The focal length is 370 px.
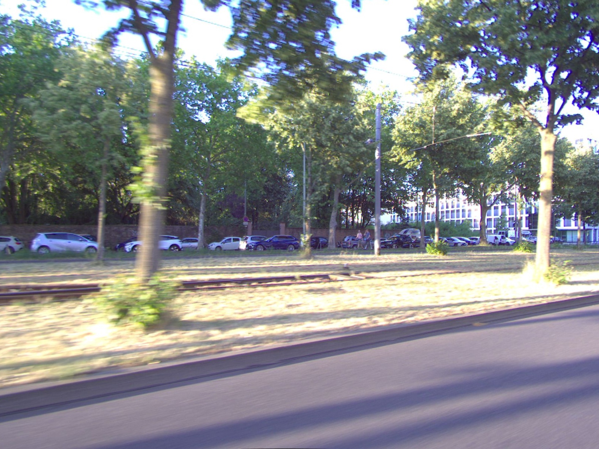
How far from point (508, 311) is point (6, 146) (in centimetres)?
2983

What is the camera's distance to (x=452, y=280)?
402 inches

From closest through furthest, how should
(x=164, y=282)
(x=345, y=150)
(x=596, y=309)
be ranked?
(x=164, y=282), (x=596, y=309), (x=345, y=150)

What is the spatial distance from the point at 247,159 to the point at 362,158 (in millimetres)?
11917

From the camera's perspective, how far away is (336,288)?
859 centimetres

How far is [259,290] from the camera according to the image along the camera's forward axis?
801 cm

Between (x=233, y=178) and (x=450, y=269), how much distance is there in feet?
69.8

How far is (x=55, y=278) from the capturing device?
9367 millimetres

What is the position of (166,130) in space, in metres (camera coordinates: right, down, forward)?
(-1.80, -1.23, 4.96)

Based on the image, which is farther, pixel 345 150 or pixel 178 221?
pixel 178 221

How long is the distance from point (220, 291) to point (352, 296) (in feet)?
9.40

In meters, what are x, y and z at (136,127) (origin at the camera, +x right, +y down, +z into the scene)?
(-2.21, -1.26, 4.94)

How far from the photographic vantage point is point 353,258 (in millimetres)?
17586

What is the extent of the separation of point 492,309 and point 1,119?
2772 cm

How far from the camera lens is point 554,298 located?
7496 millimetres

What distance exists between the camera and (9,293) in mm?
7158

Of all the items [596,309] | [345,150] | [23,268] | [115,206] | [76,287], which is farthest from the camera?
[115,206]

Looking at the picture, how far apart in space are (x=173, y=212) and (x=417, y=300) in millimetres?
37683

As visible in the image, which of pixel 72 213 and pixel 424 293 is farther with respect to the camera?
pixel 72 213

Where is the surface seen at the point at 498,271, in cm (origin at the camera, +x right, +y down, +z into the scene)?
(661, 151, 1248)

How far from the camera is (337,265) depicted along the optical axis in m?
13.4

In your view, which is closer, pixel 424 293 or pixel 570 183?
pixel 424 293

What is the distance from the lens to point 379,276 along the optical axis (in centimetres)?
1050
